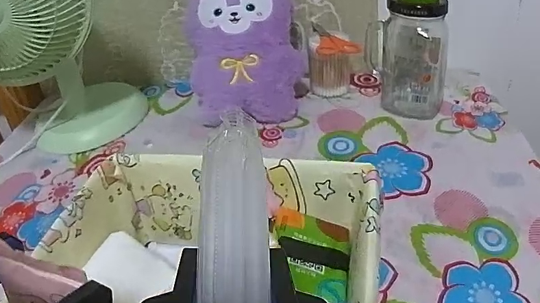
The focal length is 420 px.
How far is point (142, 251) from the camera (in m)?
0.280
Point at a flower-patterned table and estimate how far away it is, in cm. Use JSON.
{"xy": [495, 180], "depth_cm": 35.6}
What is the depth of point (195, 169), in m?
0.286
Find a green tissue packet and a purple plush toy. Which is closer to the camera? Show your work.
Green tissue packet: at (314, 259), depth ≈ 24.5 cm
Purple plush toy: at (242, 37), depth ≈ 47.1 cm
Compare the depths: 24.5 < 47.1
Closer: green tissue packet
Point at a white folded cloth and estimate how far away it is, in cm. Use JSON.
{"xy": [125, 262], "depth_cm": 26.3}
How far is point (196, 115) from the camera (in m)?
0.545
